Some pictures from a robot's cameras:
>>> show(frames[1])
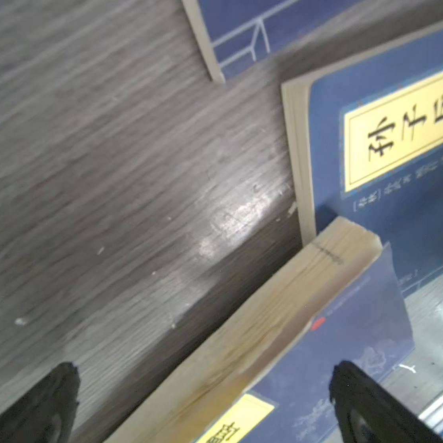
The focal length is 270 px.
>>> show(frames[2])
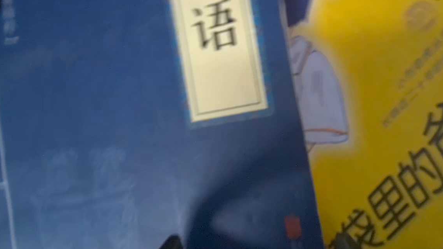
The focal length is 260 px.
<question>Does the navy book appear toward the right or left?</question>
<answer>left</answer>
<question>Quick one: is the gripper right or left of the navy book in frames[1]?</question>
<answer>left</answer>
